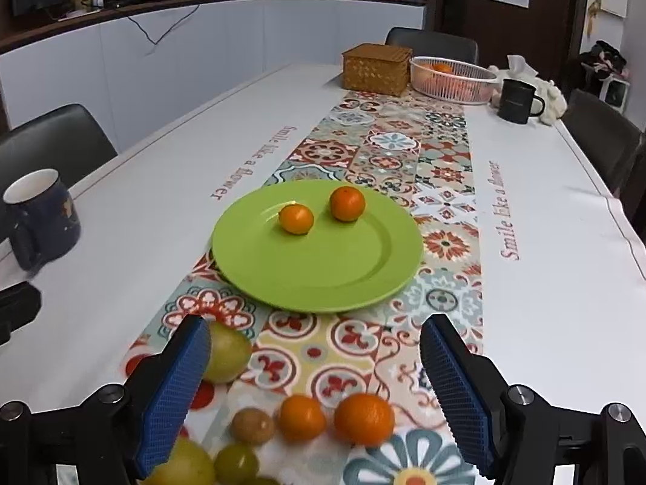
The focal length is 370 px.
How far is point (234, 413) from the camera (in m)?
0.240
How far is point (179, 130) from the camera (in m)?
0.678
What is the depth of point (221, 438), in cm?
22.3
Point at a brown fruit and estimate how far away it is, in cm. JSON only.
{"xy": [251, 425], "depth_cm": 21.1}
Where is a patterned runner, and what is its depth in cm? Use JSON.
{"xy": [383, 147], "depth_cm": 62.4}
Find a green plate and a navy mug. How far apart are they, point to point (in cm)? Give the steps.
Green plate: at (359, 280), depth ≈ 35.2 cm
Navy mug: at (42, 219), depth ≈ 33.2 cm
Gap across the image ≈ 34.7 cm
Depth gap = 35.2 - 33.2 = 2.0 cm
Straight-line distance = sqrt(gap across the image^2 + depth gap^2) = sqrt(34.7^2 + 2.0^2) = 34.8 cm
